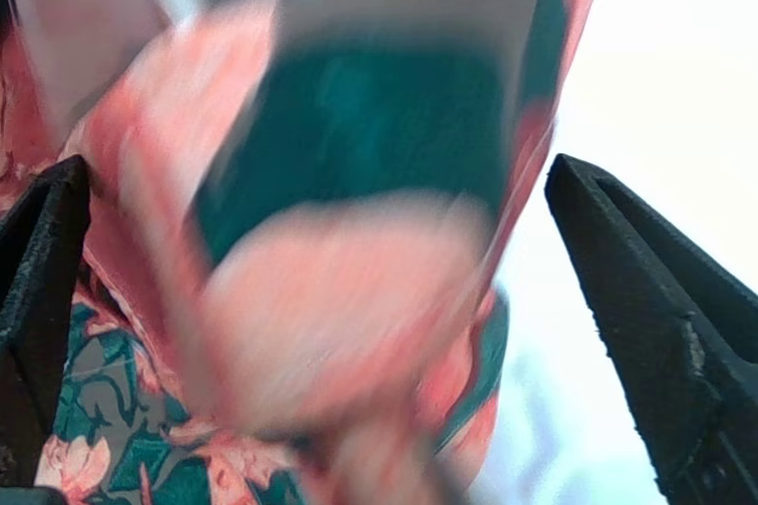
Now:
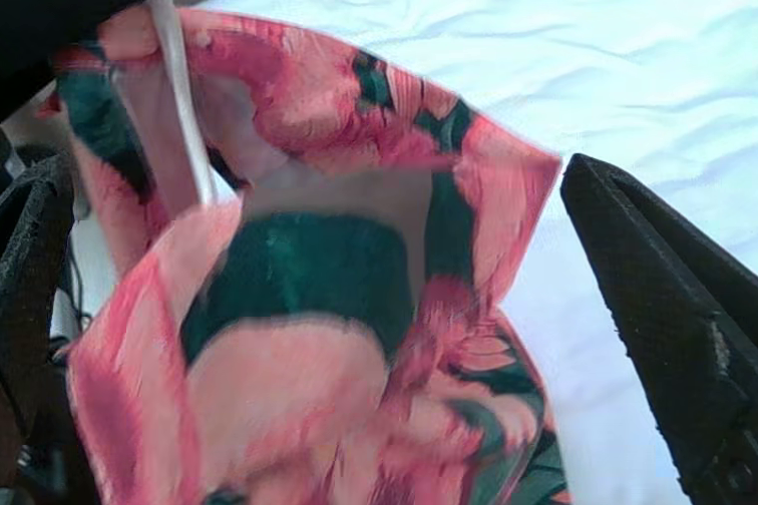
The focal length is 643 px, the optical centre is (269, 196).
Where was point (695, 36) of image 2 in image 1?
out of view
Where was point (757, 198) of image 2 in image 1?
[656, 35]
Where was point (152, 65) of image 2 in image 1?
out of view
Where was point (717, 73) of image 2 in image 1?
out of view
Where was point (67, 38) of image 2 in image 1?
out of view
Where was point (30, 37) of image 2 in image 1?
out of view
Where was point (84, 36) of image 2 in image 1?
out of view
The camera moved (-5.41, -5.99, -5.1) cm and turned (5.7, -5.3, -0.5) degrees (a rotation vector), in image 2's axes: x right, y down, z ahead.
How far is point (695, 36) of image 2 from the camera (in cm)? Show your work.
In image 1: out of view, so can't triangulate
Depth by eye ≈ 50.7 cm
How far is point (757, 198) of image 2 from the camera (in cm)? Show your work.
In image 1: (656, 35)
Lens distortion: too large to triangulate
Depth by eye ≈ 42.0 cm
